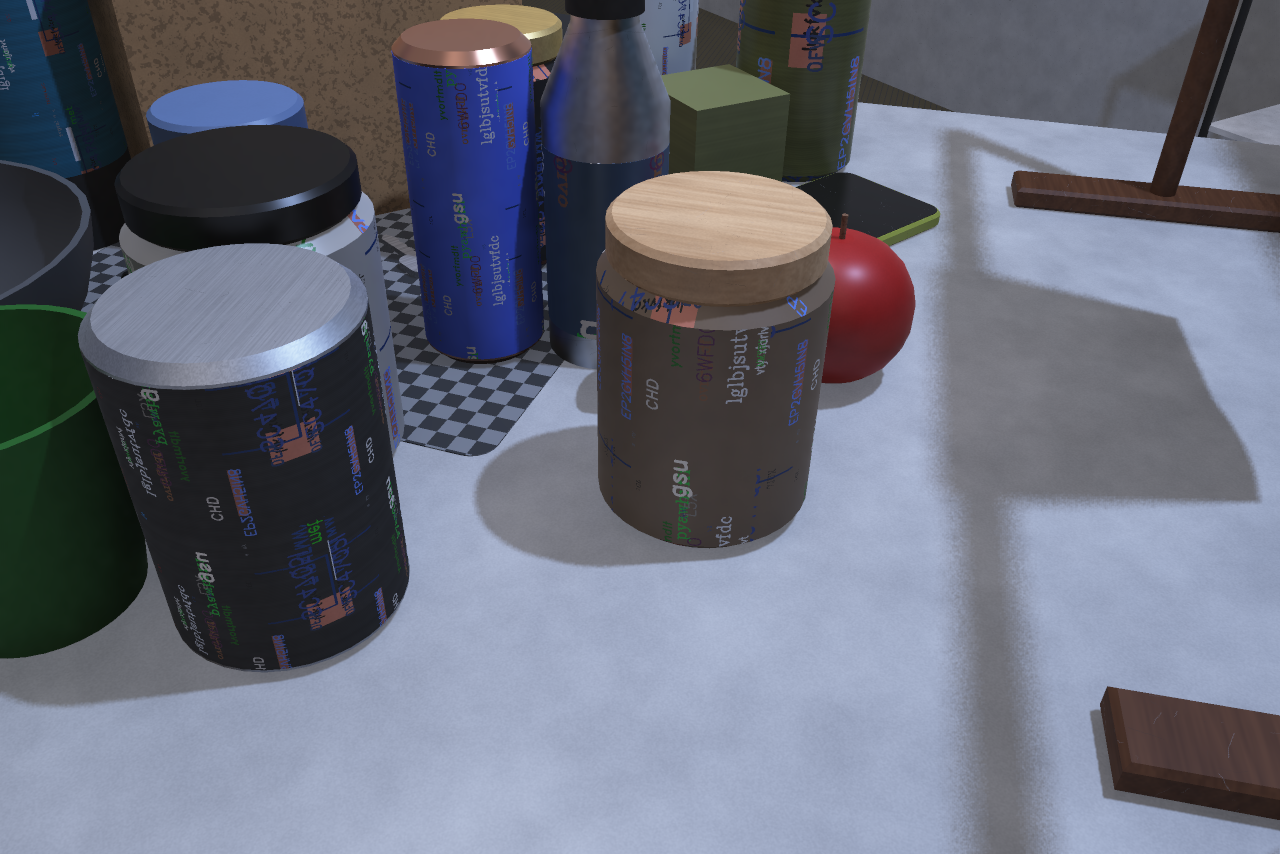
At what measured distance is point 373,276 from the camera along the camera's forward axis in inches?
14.16

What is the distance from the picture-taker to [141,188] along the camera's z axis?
325 millimetres

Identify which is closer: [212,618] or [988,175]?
[212,618]

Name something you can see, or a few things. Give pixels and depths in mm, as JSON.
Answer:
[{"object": "can", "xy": [472, 185], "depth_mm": 409}, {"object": "bottle", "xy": [595, 154], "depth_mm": 402}]

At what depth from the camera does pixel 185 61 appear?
49.4 cm

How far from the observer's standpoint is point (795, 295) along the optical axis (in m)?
0.317

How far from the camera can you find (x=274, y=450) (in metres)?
0.271

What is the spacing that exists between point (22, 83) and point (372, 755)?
38.3 cm

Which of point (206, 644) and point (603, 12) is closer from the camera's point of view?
point (206, 644)

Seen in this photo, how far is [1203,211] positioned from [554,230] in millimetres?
382

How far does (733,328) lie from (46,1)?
384 mm

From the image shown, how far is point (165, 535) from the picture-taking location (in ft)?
0.944

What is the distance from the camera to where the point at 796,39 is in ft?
1.900

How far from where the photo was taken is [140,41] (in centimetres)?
48.0

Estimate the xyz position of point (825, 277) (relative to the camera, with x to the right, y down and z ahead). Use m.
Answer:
(0.058, -0.047, 0.330)

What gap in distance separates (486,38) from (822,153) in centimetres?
27.7

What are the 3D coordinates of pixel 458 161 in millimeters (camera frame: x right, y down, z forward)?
(-69, -102, 403)

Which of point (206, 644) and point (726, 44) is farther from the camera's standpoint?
point (726, 44)
